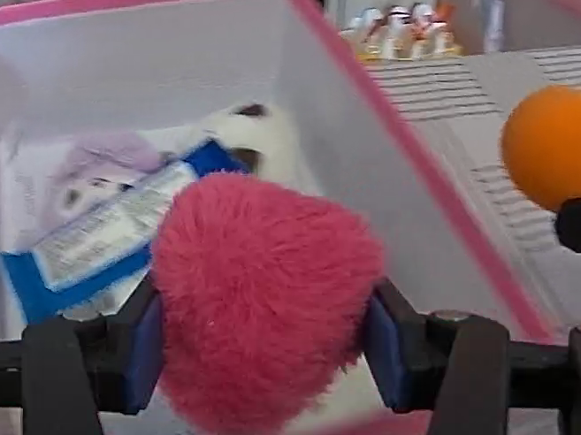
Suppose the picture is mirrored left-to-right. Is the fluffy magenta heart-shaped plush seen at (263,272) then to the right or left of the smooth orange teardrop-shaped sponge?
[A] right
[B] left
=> A
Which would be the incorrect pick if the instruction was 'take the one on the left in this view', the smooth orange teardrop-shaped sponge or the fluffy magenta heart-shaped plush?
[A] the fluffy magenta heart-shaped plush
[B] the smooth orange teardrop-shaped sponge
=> B
